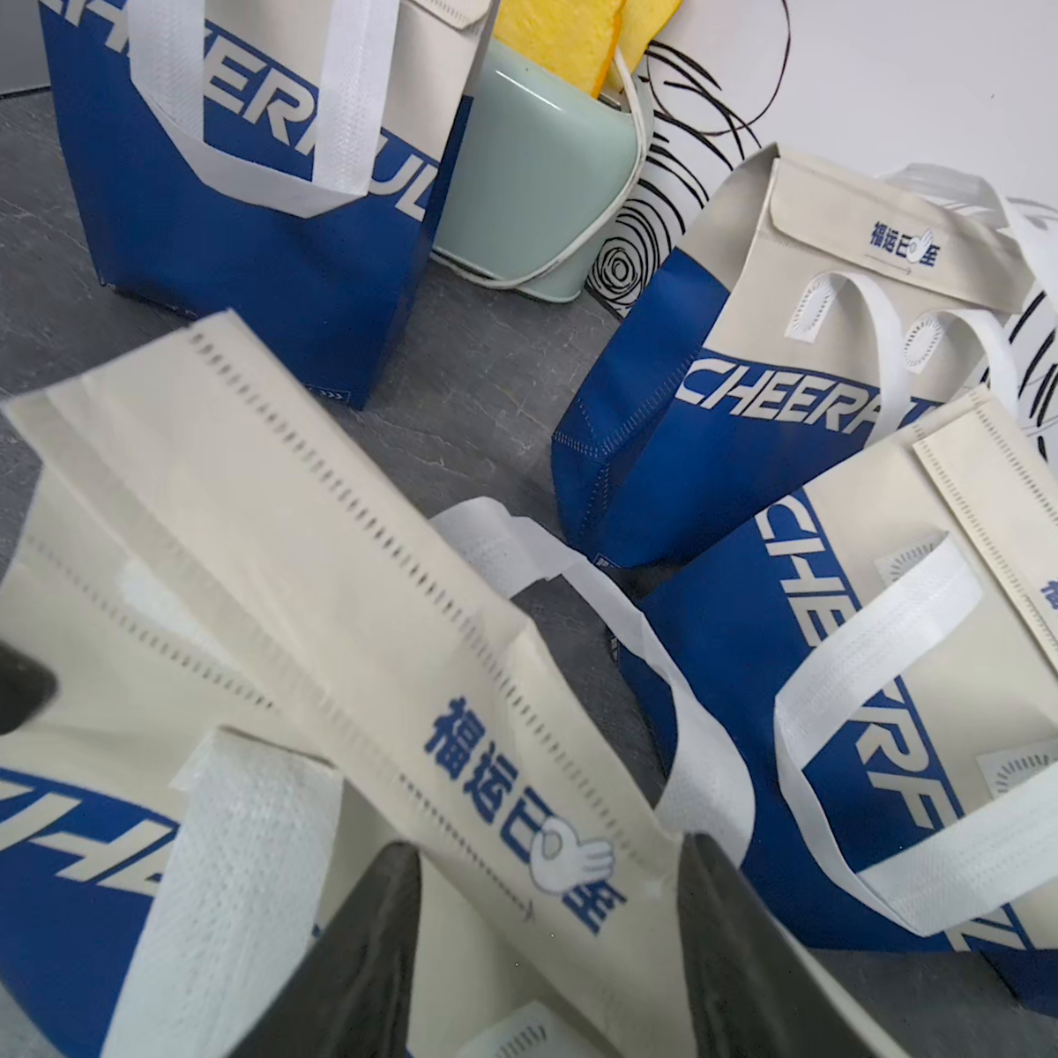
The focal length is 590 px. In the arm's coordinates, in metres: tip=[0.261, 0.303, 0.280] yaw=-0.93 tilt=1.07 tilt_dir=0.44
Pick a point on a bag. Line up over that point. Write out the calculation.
Bag: at (259, 248)
Where the gripper would land: (378, 909)
Offset right in the picture ≈ -0.127 m
Offset up in the picture ≈ 0.292 m
Picture right, in the arm's axes = (cos(yaw), sin(yaw)) = (cos(-0.93), sin(-0.93)) = (0.598, -0.802)
Picture up, in the arm's axes = (-sin(yaw), cos(yaw)) = (0.802, 0.598)
Move = offset right × picture right + offset up × picture up = -0.127 × (0.598, -0.802) + 0.292 × (0.802, 0.598) = (0.158, 0.276) m
Goal = tip + move = (0.261, 0.303) + (0.158, 0.276) = (0.419, 0.579) m
Length of the move = √(0.158² + 0.276²) = 0.318 m
Already lined up (within 0.02 m)? 0.318 ≥ 0.02, so no
